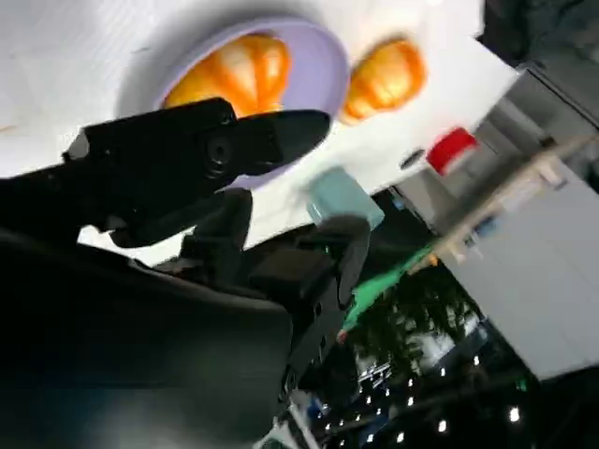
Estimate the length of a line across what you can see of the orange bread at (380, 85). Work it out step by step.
Physical size ≈ 6.1 cm
Edges: (369, 52), (389, 110)
Apparent size = √((389 - 369)² + (110 - 52)²) = 61 px
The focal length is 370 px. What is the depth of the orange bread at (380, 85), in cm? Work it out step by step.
Depth = focal length · physical size / apparent size = 370 · 6.1 / 61 = 37.0 cm
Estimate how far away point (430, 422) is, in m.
4.588
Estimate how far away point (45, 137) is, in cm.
22.6
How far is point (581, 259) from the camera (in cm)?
205.1
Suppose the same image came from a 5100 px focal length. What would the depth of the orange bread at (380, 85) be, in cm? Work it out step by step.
Depth = focal length · physical size / apparent size = 5100 · 6.1 / 61 = 510.0 cm
